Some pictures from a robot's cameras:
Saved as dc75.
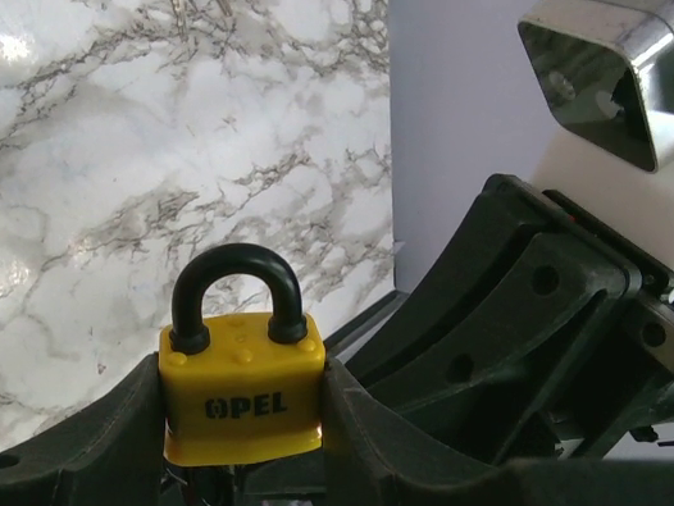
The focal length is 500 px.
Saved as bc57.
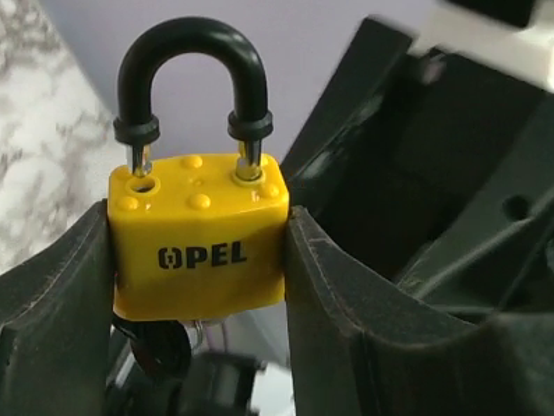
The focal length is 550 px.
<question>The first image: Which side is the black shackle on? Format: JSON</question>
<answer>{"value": "left"}</answer>
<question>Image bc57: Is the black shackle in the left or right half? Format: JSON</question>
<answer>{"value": "left"}</answer>
